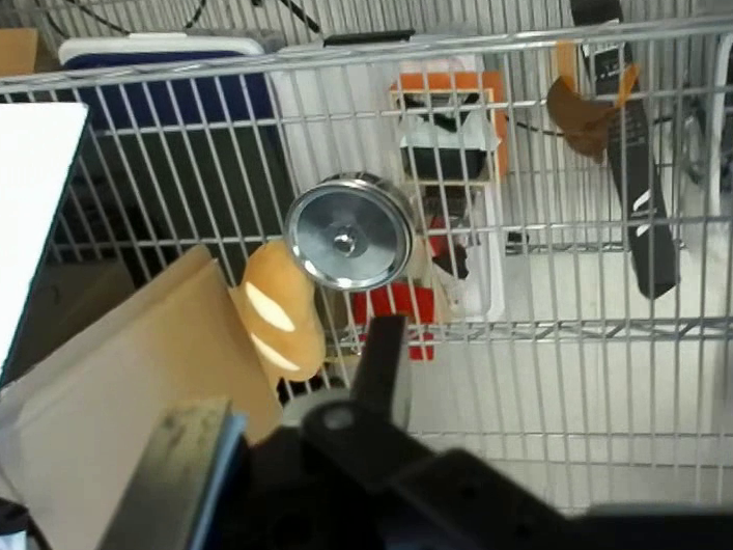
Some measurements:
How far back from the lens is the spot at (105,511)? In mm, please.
618 millimetres
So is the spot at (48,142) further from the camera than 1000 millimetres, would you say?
no
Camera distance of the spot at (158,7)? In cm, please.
129.0 centimetres
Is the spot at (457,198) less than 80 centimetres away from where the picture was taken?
no
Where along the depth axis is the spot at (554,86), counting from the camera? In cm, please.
52.4 centimetres
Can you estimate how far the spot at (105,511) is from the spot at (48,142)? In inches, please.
11.1 inches
